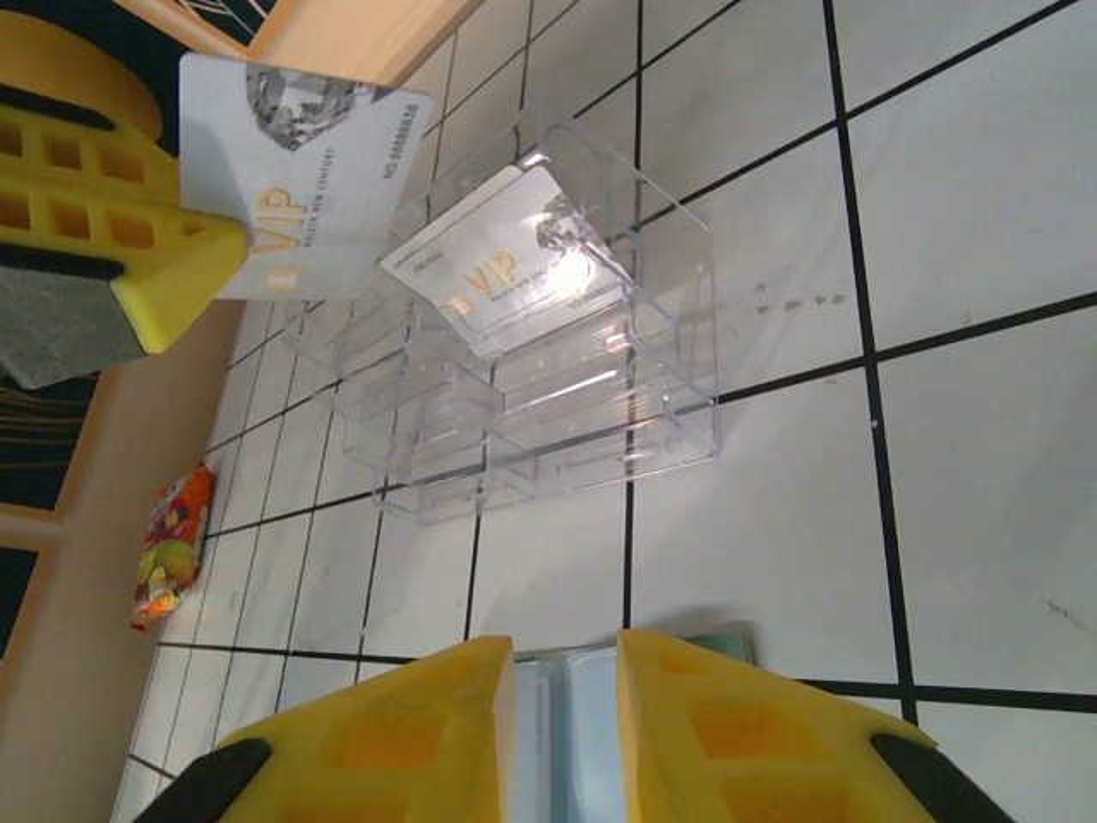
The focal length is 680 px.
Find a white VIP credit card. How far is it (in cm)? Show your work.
Position in the image: (302, 155)
Endpoints: (181, 170), (395, 208)
Apparent size = sqrt((395 - 181)**2 + (208 - 170)**2) = 217 px
Physical size ~ 5.3 cm
Depth = focal length * physical size / apparent size = 680 * 5.3 / 217 = 16.6 cm
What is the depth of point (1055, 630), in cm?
16.3
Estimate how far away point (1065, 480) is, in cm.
17.0
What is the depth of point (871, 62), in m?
0.249
